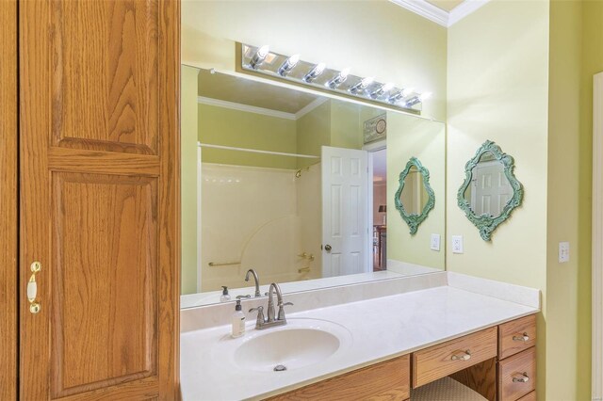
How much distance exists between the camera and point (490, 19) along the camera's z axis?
1.78m

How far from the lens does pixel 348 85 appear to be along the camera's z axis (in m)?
1.66

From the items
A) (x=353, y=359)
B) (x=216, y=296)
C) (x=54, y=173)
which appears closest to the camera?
(x=54, y=173)

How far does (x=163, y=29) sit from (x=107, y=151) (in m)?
0.37

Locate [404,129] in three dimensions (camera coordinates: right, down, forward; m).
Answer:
(0.68, -0.47, 1.96)

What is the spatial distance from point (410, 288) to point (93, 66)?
1.85 meters

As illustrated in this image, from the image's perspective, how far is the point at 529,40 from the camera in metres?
1.58

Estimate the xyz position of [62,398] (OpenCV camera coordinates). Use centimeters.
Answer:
(-58, 48, 72)

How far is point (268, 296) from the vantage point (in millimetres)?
1392

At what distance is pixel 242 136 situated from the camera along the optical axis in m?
1.50

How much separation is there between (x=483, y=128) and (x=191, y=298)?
187 cm

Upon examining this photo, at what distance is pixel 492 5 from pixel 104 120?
2153 millimetres

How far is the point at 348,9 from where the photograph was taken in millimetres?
1658

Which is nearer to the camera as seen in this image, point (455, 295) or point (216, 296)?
point (216, 296)

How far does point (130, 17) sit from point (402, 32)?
163 cm

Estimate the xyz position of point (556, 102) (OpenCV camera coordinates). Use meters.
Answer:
(1.32, -0.51, 1.54)

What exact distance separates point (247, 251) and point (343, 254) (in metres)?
0.59

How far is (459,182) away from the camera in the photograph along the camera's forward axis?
193 centimetres

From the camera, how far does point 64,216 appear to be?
720 millimetres

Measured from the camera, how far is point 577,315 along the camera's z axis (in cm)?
166

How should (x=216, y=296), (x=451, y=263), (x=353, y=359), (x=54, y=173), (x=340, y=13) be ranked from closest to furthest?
(x=54, y=173) < (x=353, y=359) < (x=216, y=296) < (x=340, y=13) < (x=451, y=263)

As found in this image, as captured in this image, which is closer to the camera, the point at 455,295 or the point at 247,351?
the point at 247,351

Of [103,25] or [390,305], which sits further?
[390,305]
